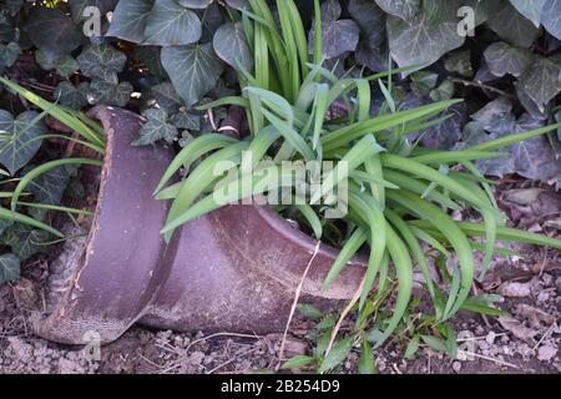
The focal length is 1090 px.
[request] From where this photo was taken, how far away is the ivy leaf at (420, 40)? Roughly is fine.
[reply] 1.4 meters
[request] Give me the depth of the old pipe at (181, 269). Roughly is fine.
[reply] 1.5 meters
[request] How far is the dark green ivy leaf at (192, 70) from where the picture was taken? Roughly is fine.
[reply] 1.4 meters
